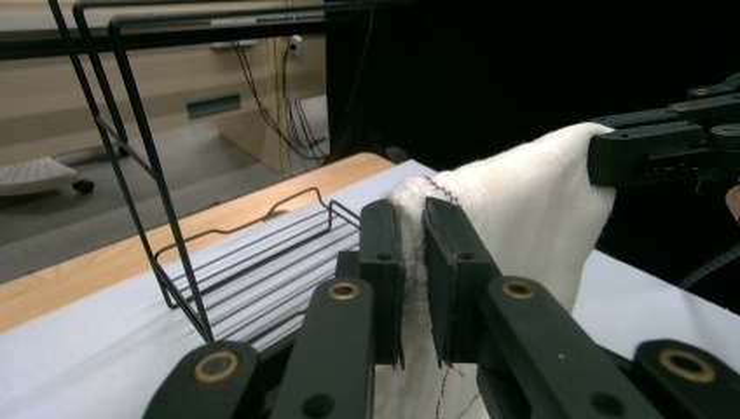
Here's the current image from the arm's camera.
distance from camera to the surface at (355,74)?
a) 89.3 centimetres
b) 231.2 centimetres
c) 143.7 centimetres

c) 143.7 centimetres

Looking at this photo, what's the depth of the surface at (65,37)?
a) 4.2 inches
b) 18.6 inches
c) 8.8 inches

c) 8.8 inches

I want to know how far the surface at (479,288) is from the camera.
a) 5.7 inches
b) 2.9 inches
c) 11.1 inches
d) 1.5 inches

b) 2.9 inches

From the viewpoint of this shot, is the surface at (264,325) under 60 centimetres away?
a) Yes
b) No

a) Yes

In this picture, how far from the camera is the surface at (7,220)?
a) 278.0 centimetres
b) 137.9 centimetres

b) 137.9 centimetres

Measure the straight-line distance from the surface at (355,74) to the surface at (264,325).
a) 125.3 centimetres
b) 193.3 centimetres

a) 125.3 centimetres

